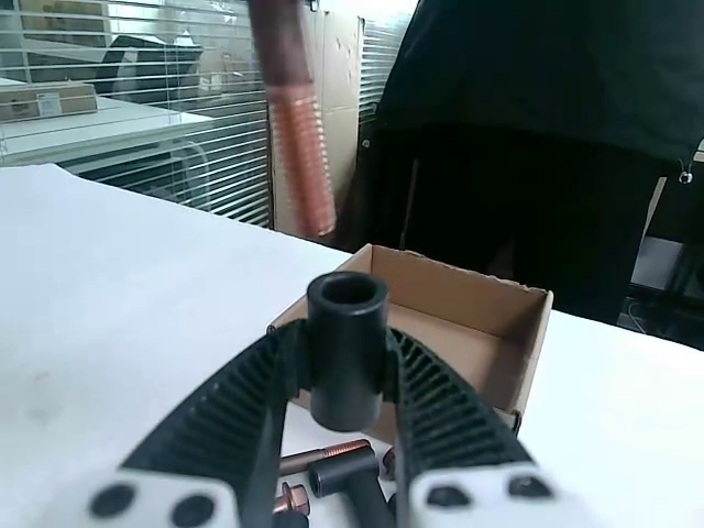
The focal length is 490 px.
measured depth of the point at column 257, row 173: 54.2 inches
spatial distance the point at column 452, row 497 to the point at column 65, row 202: 26.1 inches
which nearer the point at column 164, row 17 vs the point at column 499, row 490: the point at column 499, row 490
Euclidean the point at column 499, row 490–the point at column 237, row 371: 2.4 inches
camera range to the point at column 116, row 142: 41.6 inches
estimated depth of the point at column 65, row 202: 24.1 inches
the point at column 237, row 371 z distance from camera: 4.4 inches
the point at column 452, row 497 depth estimate: 3.1 inches
